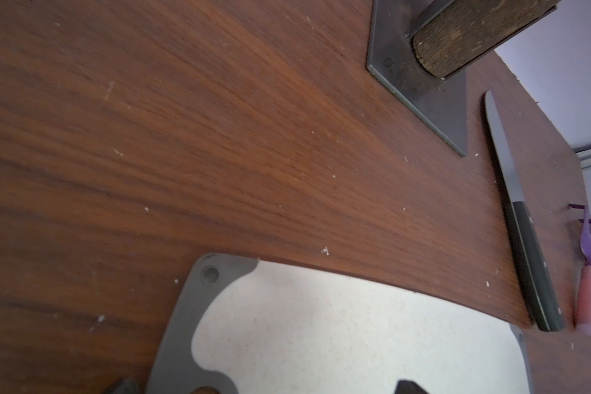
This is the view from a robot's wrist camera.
In the left-right direction, the cutting board @ (x=304, y=343) is displaced from the claw by 0.02 m to the right.
In the left-right direction, the black handle @ (x=536, y=286) is displaced from the claw by 0.28 m to the right.
Relative to the camera, the cutting board @ (x=304, y=343) sits at a depth of 0.13 m.
The along-axis distance from the fingertips to the black handle @ (x=536, y=286) works out to 0.15 m.
